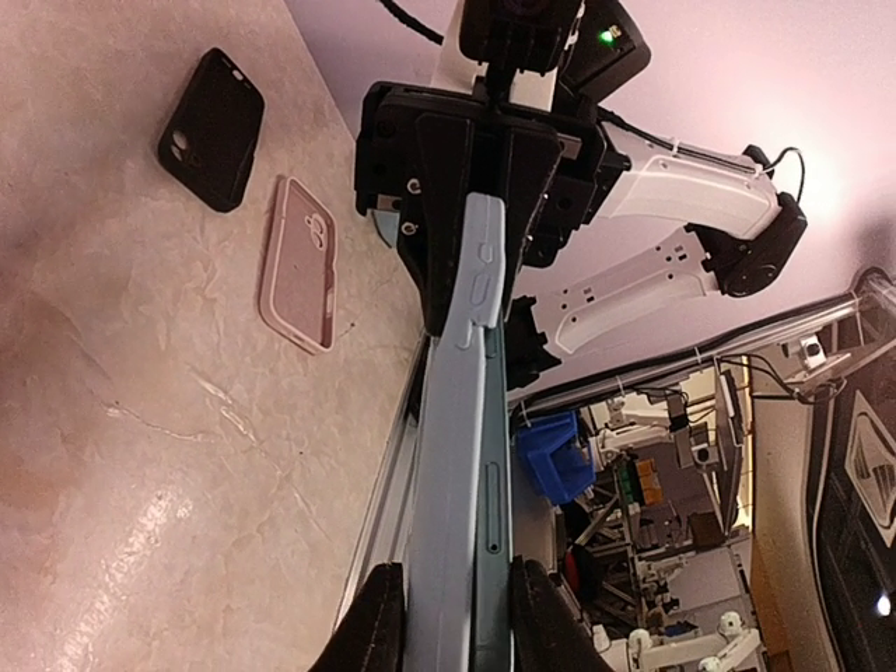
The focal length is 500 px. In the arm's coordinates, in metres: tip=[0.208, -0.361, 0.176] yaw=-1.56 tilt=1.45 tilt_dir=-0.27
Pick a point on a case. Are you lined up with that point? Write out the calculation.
Case: pixel (451, 448)
Where the gripper would land if lowered vertically: (79, 594)
Offset right in the picture ≈ -0.018 m (measured parallel to the ground, though from here the point appears right of the landing spot)
Offset up in the picture ≈ 0.021 m
Picture right, in the arm's axes = (cos(yaw), sin(yaw)) = (cos(-1.56), sin(-1.56)) = (0.011, -1.000)
Picture up, in the arm's axes = (-sin(yaw), cos(yaw)) = (1.000, 0.011)
Move = offset right × picture right + offset up × picture up = -0.018 × (0.011, -1.000) + 0.021 × (1.000, 0.011) = (0.021, 0.018) m
Target = tip + move = (0.208, -0.361) + (0.021, 0.018) = (0.229, -0.343) m
Length of the move = √(0.021² + 0.018²) = 0.028 m
Lined up (within 0.02 m)? 0.028 ≥ 0.02, so no
